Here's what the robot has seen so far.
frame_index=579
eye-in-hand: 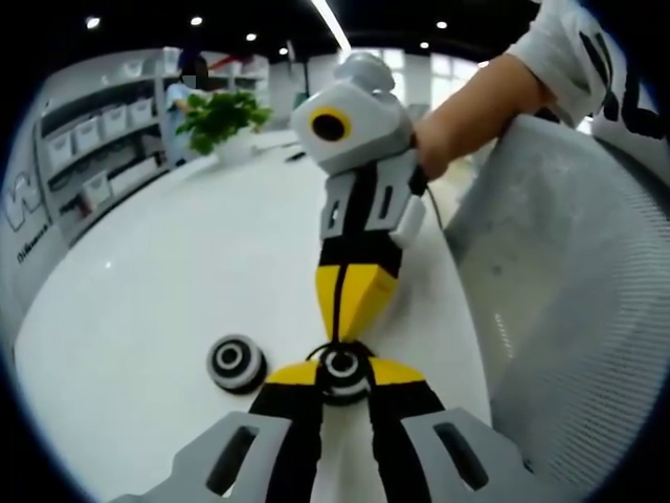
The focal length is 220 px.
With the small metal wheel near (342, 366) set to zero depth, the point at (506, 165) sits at 6.1 centimetres.
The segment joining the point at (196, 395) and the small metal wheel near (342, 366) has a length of 11.3 centimetres.
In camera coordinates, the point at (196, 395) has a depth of 11.4 centimetres.
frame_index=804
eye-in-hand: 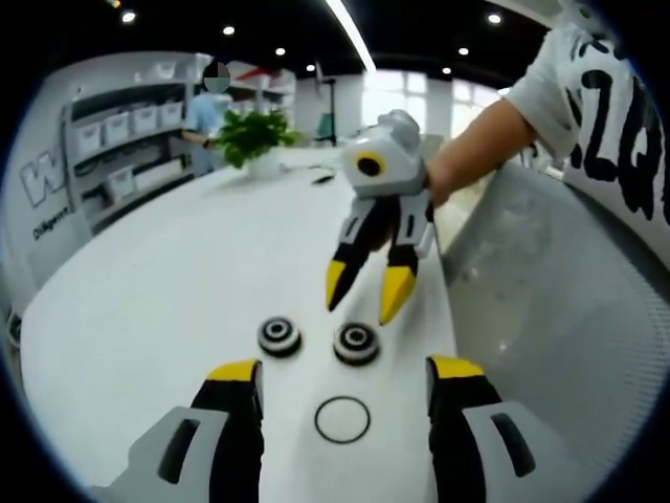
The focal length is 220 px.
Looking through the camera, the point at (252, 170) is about 79.0 centimetres away.
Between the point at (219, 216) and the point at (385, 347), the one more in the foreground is the point at (385, 347).
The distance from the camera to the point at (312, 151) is 155.7 centimetres.
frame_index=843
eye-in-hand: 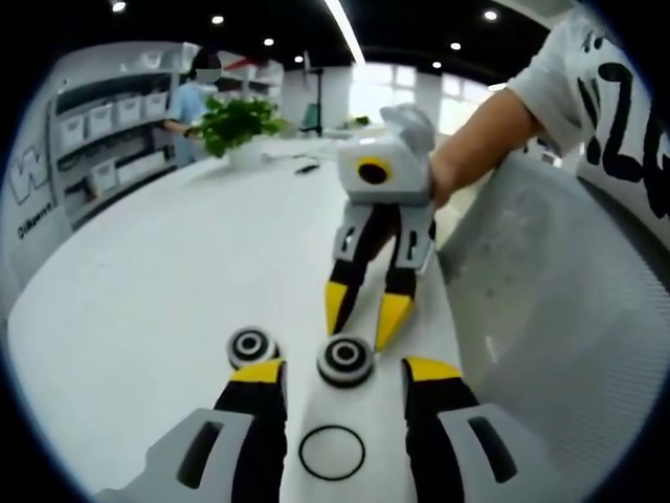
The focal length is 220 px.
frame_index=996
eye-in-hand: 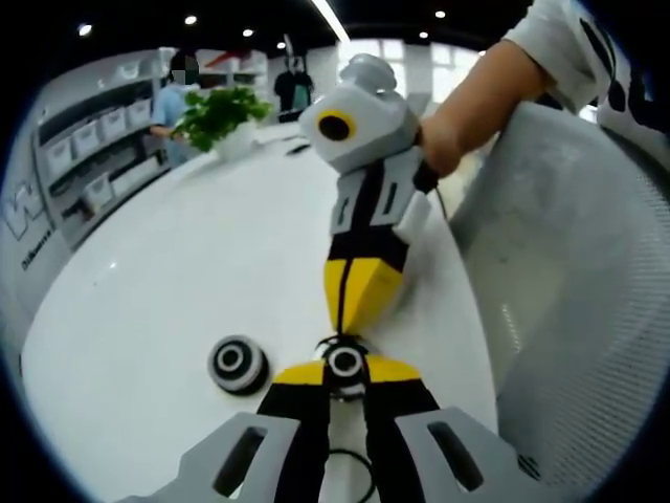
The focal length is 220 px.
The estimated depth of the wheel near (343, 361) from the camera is 12.1 centimetres.
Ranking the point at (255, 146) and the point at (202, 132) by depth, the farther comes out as the point at (255, 146).
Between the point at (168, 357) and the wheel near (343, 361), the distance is 15.7 centimetres.
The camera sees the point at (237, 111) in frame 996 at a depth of 56.2 centimetres.
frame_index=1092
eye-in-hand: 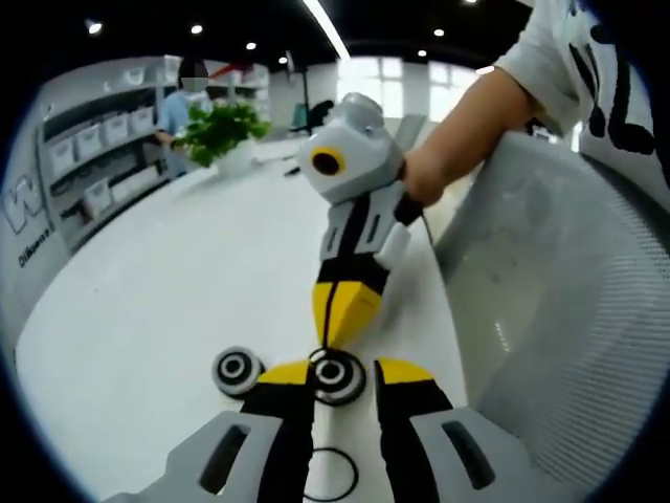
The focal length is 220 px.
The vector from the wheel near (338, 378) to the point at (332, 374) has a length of 0.5 centimetres.
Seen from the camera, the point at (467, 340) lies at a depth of 19.4 centimetres.
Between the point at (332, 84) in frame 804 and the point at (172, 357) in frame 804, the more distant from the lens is the point at (332, 84) in frame 804.
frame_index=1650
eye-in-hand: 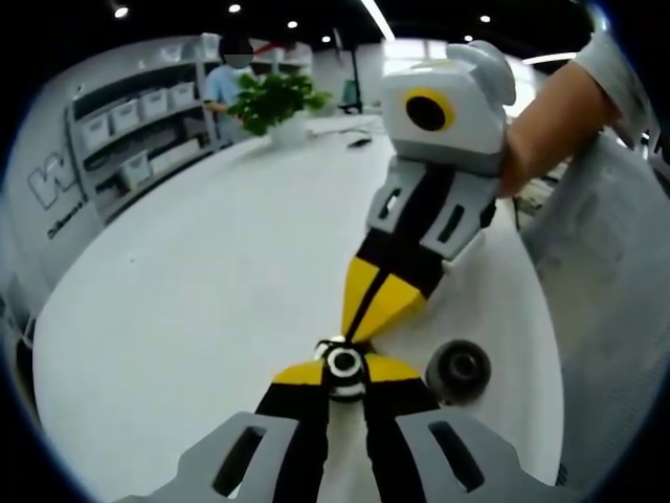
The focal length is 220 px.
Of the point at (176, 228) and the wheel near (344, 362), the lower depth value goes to the wheel near (344, 362).
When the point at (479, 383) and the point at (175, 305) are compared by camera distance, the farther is the point at (175, 305).
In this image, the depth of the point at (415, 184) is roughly 13.2 centimetres.
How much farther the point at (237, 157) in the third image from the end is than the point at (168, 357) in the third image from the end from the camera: 54.8 centimetres.
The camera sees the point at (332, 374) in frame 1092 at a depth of 13.7 centimetres.
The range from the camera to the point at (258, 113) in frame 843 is 62.3 centimetres.
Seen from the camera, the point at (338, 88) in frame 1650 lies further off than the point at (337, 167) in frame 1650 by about 306.0 centimetres.
